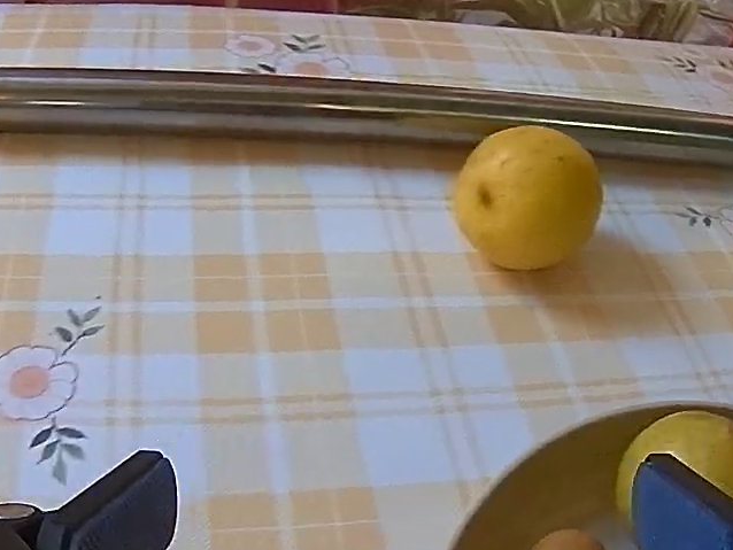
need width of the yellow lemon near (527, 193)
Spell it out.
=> Five centimetres
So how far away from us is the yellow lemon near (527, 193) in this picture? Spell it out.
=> Thirty-one centimetres
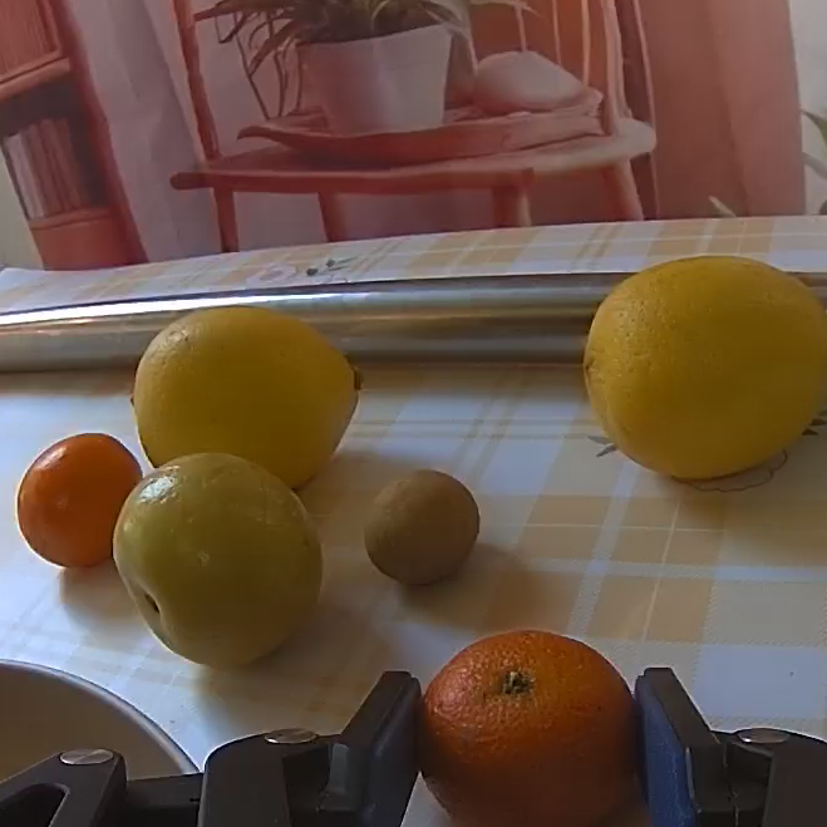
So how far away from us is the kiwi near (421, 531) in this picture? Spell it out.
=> Twenty-one centimetres
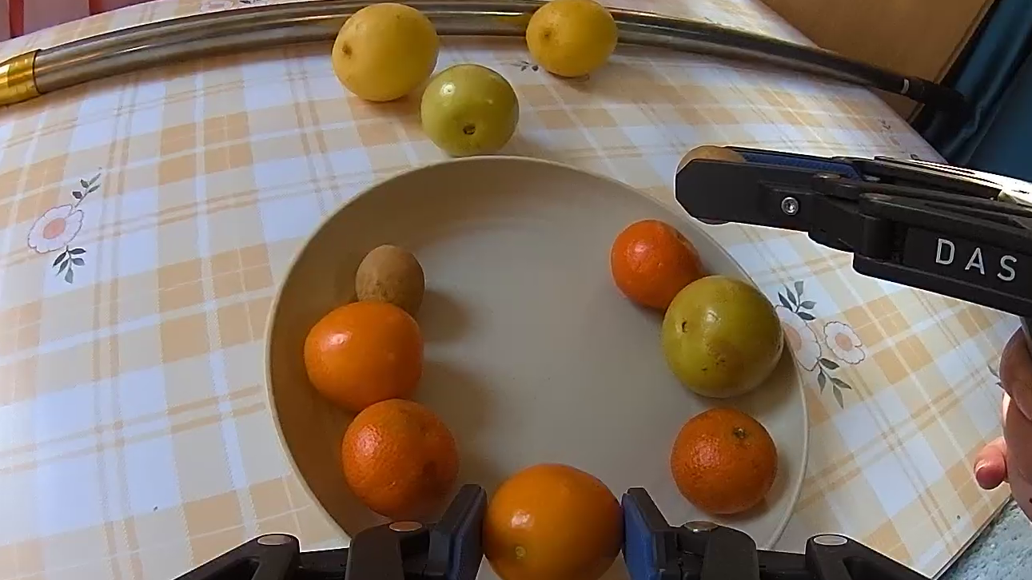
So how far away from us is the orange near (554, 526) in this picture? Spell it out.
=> Thirteen centimetres
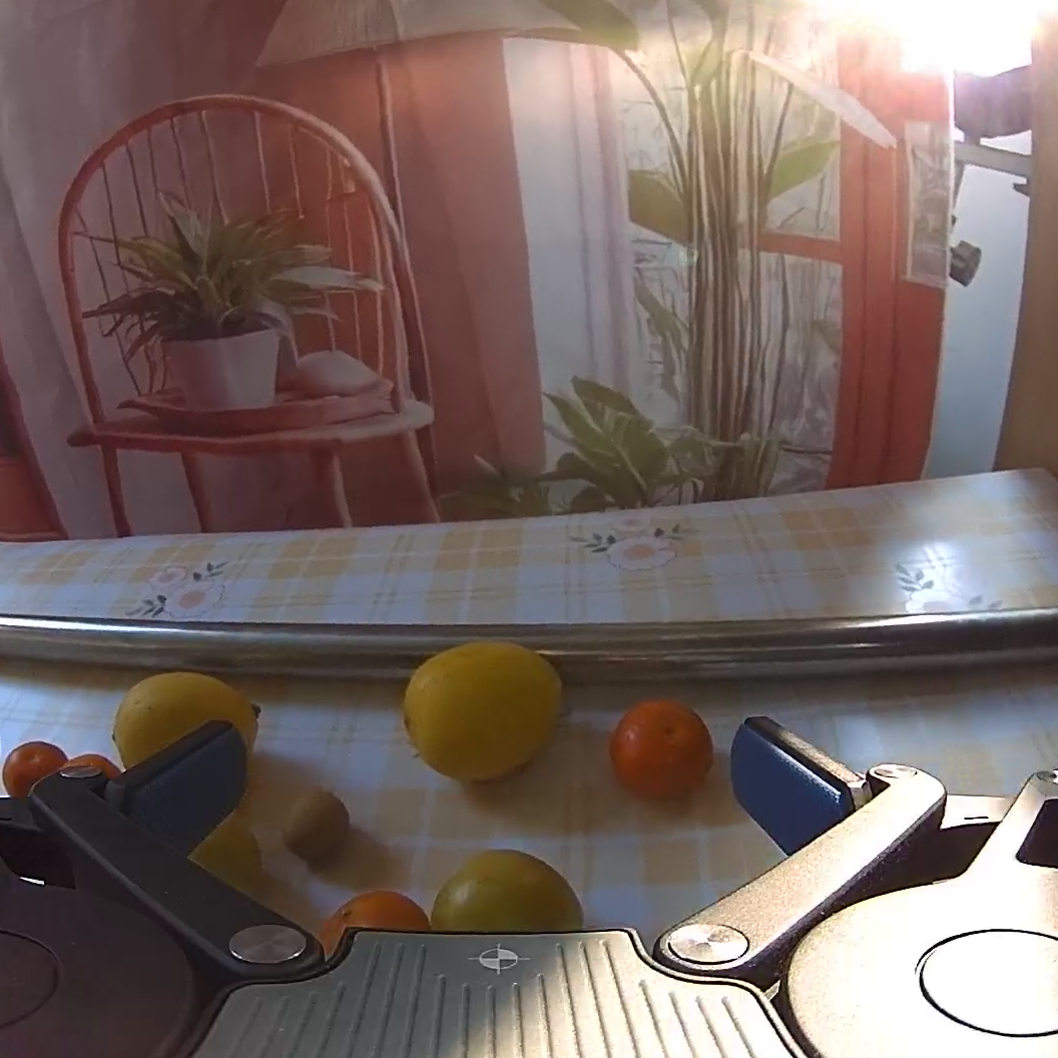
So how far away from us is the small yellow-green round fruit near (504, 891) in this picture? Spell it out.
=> Twenty-one centimetres
